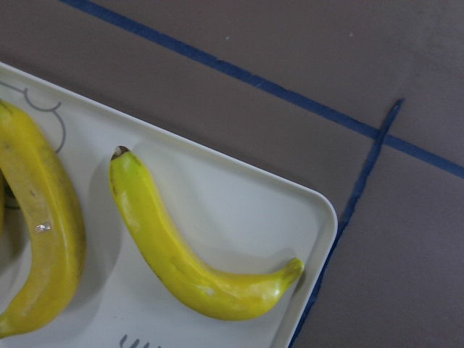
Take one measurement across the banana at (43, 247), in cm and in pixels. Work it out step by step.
Physical size ≈ 15.4 cm
Opposite edges: (43, 134), (43, 325)
Size in the image = 325 − 134 = 191 px
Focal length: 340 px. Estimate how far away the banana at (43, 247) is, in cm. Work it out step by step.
Distance = focal length × physical size ÷ size in the image = 340 × 15.4 ÷ 191 = 27.4 cm
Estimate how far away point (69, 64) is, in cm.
28.4
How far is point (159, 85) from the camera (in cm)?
29.2
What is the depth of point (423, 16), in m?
0.309
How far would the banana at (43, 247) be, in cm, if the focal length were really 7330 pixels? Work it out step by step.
Distance = focal length × physical size ÷ size in the image = 7330 × 15.4 ÷ 191 = 591.0 cm
